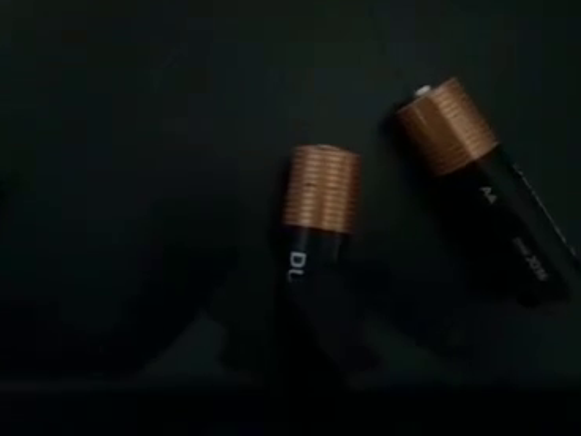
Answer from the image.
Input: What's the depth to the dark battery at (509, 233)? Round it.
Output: Estimated at 0.10 meters.
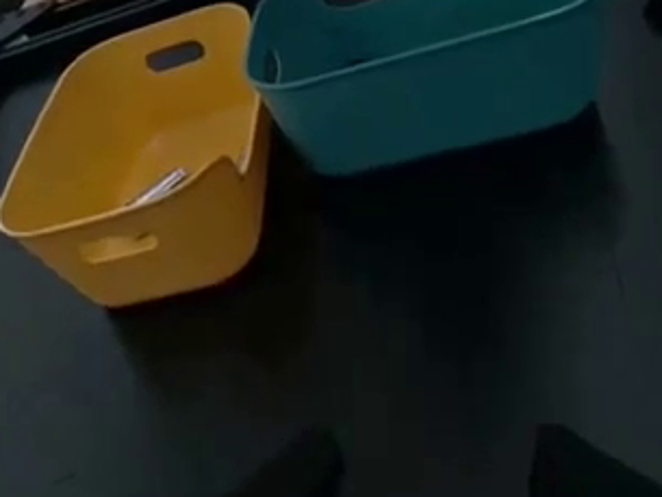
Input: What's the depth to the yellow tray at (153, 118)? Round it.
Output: Estimated at 0.39 meters.
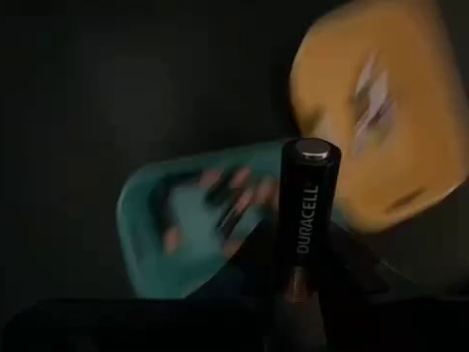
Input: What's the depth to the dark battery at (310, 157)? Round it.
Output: Estimated at 0.08 meters.
